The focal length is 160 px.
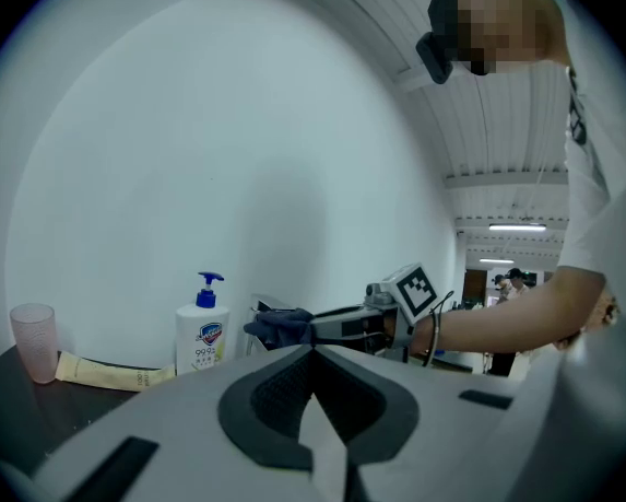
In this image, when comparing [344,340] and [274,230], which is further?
[274,230]

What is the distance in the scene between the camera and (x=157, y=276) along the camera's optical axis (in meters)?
0.224

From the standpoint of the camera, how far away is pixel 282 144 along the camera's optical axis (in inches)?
15.16

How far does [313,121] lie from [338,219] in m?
0.322

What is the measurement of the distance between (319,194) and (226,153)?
0.860 feet

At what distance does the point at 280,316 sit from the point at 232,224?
0.213 m

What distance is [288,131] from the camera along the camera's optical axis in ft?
1.298

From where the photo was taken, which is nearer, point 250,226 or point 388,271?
point 250,226

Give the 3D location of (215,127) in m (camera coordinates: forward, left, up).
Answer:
(0.279, 0.206, 0.270)

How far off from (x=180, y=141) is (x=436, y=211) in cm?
195.2

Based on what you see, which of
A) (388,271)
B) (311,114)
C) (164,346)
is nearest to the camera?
(164,346)

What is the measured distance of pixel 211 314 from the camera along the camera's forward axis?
21.9 cm

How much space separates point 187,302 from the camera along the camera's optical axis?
25.6 centimetres

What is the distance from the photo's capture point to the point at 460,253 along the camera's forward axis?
116.26 inches

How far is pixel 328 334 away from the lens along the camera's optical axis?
20.4cm

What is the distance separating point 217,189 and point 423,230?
130.7 centimetres

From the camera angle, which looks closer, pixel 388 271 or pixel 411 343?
pixel 411 343

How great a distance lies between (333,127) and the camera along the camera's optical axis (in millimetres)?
507

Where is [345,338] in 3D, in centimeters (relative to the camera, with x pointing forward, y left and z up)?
(19.8, -4.4, -11.5)

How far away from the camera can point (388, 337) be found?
0.647 ft

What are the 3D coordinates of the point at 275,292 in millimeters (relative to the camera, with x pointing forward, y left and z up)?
(378, 88, -99)

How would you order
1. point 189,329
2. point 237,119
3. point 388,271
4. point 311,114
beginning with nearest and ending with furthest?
point 189,329 < point 237,119 < point 311,114 < point 388,271

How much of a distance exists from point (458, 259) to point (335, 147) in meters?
3.966
